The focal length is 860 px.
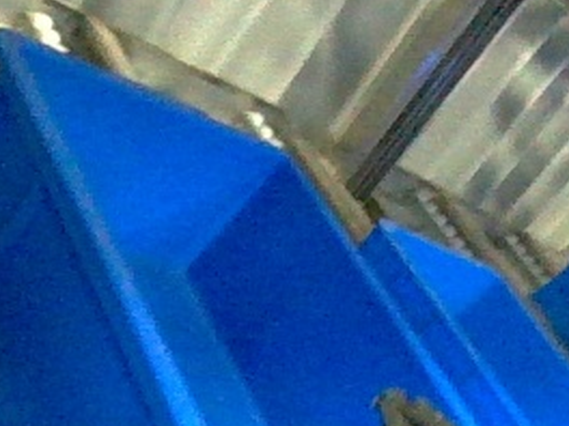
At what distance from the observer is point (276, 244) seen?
0.82 meters

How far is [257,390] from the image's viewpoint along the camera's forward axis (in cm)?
78.1

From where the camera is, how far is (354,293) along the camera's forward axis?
0.76 meters

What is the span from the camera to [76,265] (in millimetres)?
488

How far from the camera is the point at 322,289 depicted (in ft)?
2.54

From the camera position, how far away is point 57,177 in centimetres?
50.6

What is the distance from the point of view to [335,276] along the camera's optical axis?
773 millimetres

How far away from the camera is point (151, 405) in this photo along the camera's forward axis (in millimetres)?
423

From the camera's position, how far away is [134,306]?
46.0 cm

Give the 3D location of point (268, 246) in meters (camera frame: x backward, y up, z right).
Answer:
(-0.825, -0.033, -0.016)
